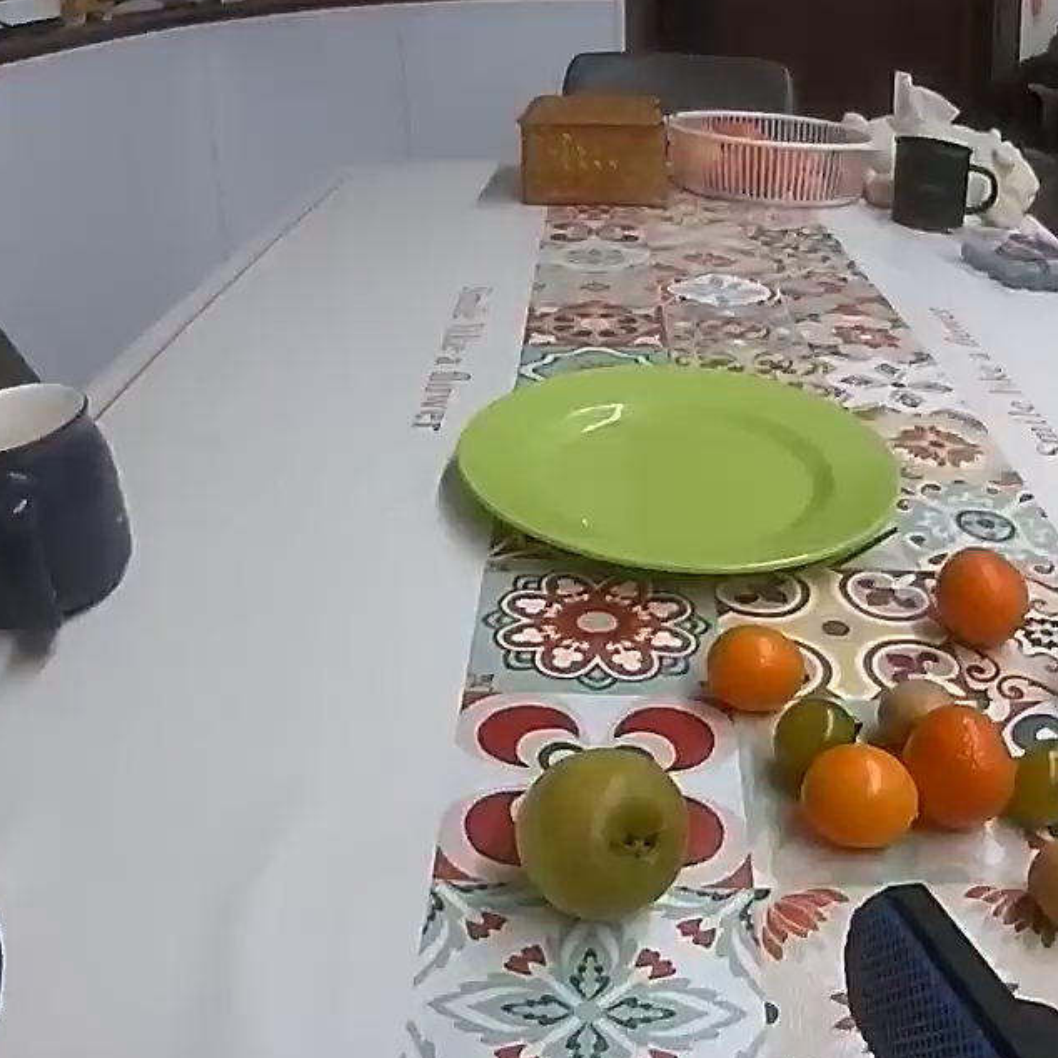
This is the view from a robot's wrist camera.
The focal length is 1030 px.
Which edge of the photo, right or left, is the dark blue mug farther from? Right
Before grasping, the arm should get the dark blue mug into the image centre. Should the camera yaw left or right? Left
